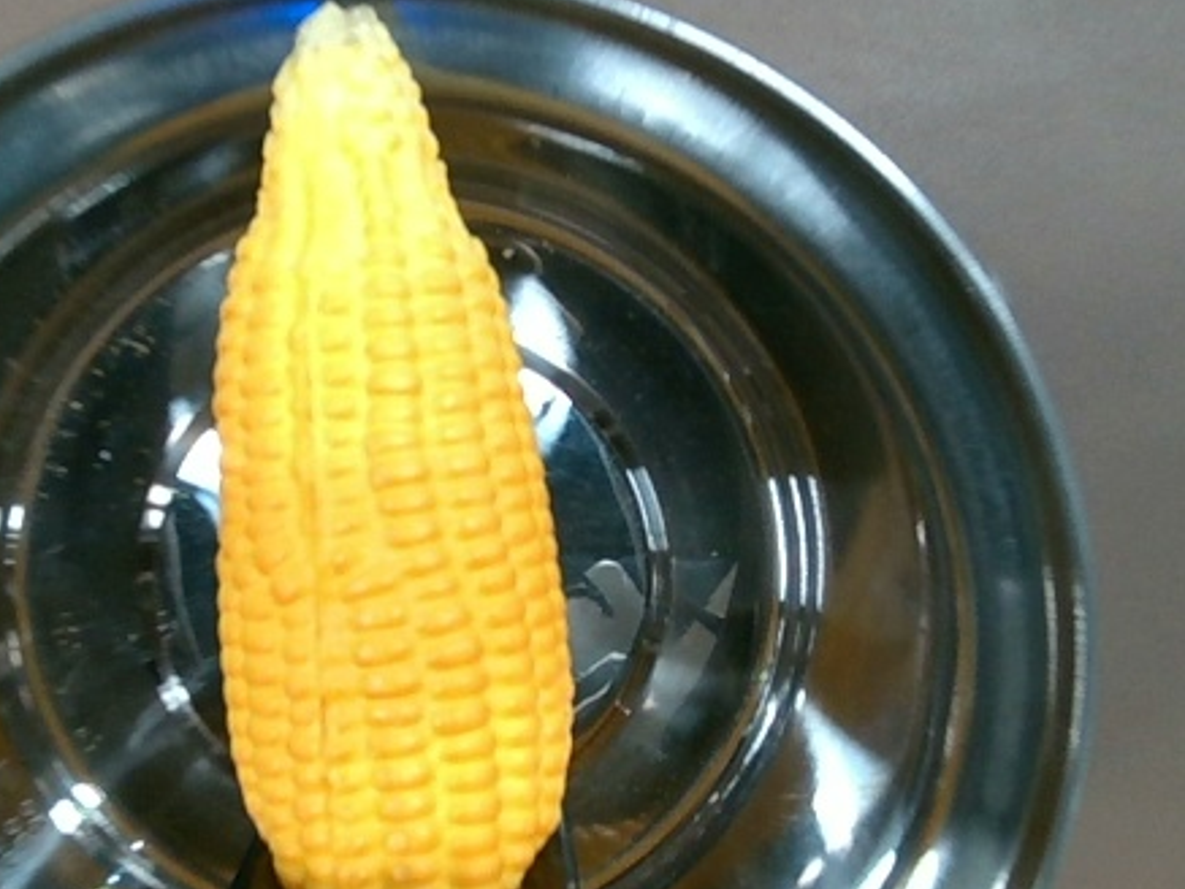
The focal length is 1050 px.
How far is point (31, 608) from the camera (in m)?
0.207
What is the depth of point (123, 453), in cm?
21.3
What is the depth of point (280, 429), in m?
0.126
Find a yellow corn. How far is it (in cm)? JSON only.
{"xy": [391, 600], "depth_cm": 12.5}
